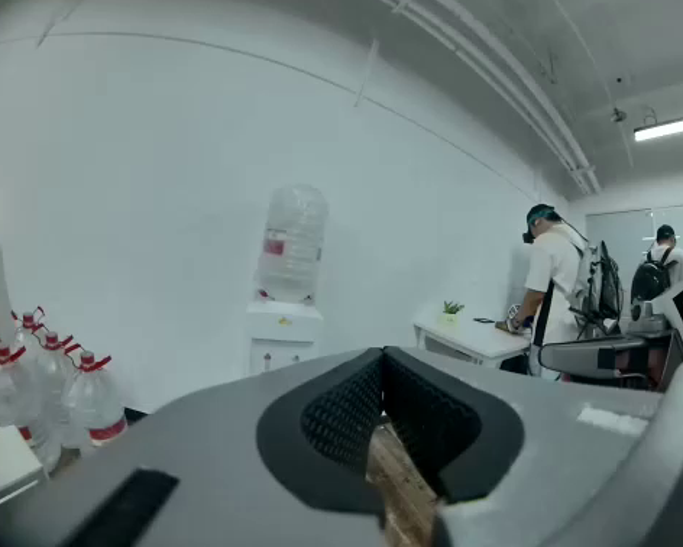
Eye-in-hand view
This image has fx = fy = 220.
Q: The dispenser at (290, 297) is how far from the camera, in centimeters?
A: approximately 94.4cm
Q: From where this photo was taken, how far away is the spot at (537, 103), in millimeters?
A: approximately 1122mm
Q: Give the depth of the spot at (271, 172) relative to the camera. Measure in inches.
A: approximately 41.7in
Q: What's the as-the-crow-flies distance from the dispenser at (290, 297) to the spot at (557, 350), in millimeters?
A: approximately 899mm
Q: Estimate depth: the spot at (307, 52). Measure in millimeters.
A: approximately 996mm
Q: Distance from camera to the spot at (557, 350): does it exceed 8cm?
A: yes
